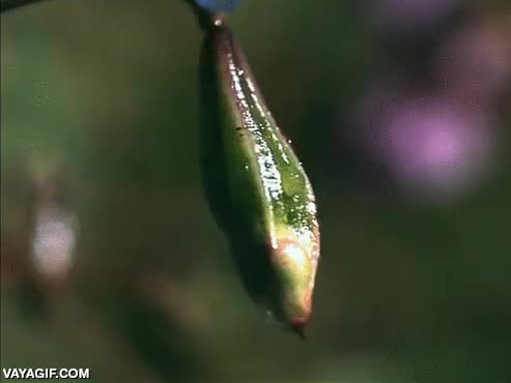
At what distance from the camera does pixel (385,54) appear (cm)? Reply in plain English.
The distance between the lens and pixel (385,54) is 9.3 cm.

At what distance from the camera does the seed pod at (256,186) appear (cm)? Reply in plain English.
The distance between the lens and the seed pod at (256,186) is 8.1 cm.

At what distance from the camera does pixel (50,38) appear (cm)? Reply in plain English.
The distance between the lens and pixel (50,38) is 9.2 cm.

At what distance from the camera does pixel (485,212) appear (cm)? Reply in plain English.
The distance between the lens and pixel (485,212) is 9.3 cm.

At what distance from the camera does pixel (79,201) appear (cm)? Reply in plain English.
The distance between the lens and pixel (79,201) is 9.2 cm.

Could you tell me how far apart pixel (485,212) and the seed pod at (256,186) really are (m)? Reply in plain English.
The segment joining pixel (485,212) and the seed pod at (256,186) has a length of 0.022 m.

